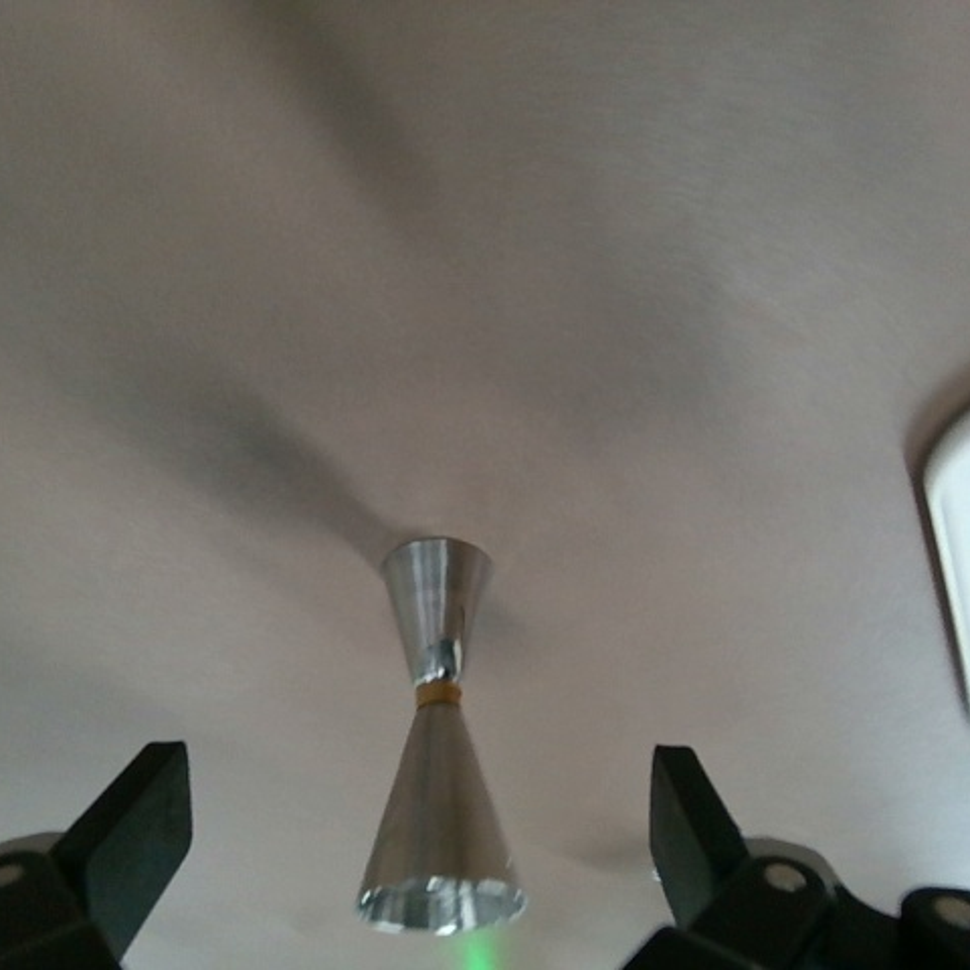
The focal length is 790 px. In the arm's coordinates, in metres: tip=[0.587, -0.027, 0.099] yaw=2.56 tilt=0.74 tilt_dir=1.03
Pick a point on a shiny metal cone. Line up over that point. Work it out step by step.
Shiny metal cone: pixel (437, 878)
Where the gripper would land: (417, 447)
Offset right in the picture: about 0.002 m
Offset up in the picture: about -0.048 m
Picture right, in the arm's axes = (cos(yaw), sin(yaw)) = (cos(2.56), sin(2.56)) = (-0.836, 0.549)
Picture up, in the arm's axes = (-sin(yaw), cos(yaw)) = (-0.549, -0.836)
Move = offset right * picture right + offset up * picture up = 0.002 * (-0.836, 0.549) + (-0.048) * (-0.549, -0.836) = (0.025, 0.041) m
New position = tip + move = (0.587, -0.027) + (0.025, 0.041) = (0.612, 0.014) m
Distance to move = sqrt(0.025^2 + 0.041^2) = 0.048 m
Lined up before moving (within 0.02 m)? 0.048 >= 0.02, so no
